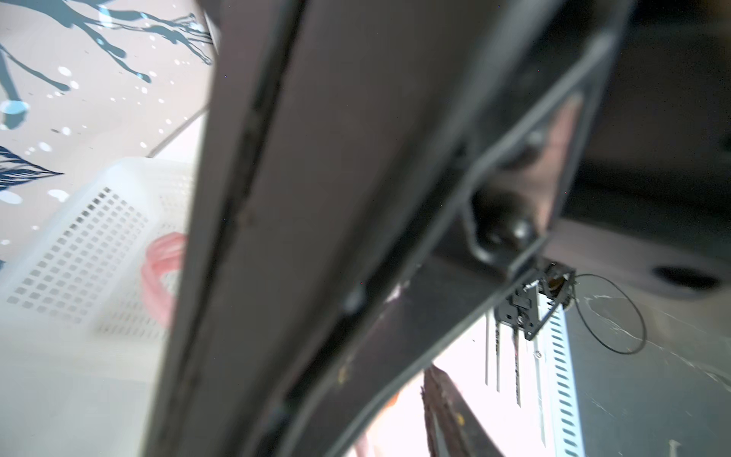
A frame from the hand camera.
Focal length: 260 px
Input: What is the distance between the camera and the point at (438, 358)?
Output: about 38.5 centimeters
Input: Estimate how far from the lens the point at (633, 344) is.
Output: about 42.9 centimeters
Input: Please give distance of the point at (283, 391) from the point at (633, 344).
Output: about 62.6 centimeters
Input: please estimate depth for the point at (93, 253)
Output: about 35.8 centimeters
